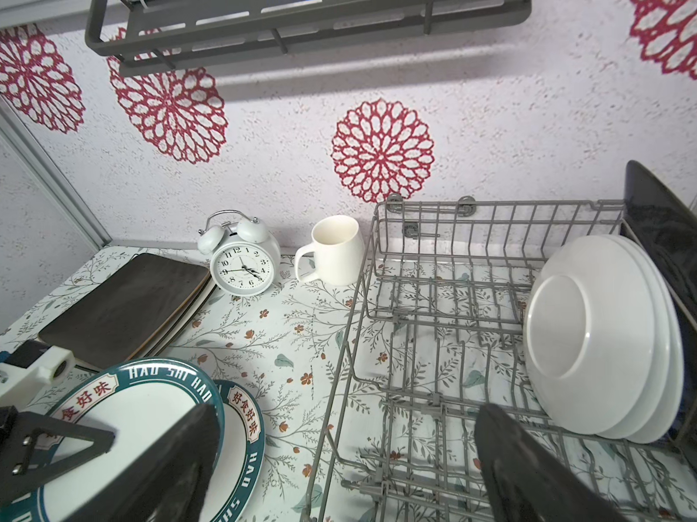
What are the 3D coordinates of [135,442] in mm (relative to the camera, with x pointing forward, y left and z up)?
(314, 227, -181)

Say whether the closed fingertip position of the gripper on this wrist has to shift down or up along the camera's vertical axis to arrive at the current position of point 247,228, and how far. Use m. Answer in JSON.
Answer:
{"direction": "up", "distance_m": 0.097}

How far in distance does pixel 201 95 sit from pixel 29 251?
53.7 centimetres

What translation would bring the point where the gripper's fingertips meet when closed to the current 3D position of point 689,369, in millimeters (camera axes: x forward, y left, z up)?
(112, -240, -22)

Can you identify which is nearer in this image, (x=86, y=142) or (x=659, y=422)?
(x=659, y=422)

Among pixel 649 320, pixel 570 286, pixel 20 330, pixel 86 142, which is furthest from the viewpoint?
pixel 86 142

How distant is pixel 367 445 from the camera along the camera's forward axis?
338 millimetres

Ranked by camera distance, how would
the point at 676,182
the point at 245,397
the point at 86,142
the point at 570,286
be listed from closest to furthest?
the point at 570,286, the point at 245,397, the point at 676,182, the point at 86,142

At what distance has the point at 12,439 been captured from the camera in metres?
0.26

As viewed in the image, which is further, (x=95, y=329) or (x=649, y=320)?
(x=95, y=329)

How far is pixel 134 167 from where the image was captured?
23.79 inches

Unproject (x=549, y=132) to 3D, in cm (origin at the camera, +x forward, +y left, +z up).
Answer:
(40.9, -28.3, 16.9)

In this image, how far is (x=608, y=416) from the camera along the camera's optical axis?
0.24 m

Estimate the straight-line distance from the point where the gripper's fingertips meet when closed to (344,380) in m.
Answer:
0.32

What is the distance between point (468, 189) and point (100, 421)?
1.887 feet

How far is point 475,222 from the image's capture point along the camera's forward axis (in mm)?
504

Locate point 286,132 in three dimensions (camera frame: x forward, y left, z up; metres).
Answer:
(0.492, 0.104, 0.204)

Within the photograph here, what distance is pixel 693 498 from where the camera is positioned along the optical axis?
0.28m

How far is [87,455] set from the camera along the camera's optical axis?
11.52 inches

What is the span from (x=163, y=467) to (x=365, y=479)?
30.4cm

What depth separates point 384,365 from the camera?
0.40m

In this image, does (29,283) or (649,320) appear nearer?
(649,320)

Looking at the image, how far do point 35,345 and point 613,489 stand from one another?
2.013 feet

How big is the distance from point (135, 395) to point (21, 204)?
0.59 meters

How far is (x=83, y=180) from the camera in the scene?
0.66 meters

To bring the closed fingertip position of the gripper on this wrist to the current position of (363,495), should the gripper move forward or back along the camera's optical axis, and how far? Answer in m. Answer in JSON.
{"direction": "forward", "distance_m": 0.211}

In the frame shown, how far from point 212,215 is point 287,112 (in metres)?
0.30
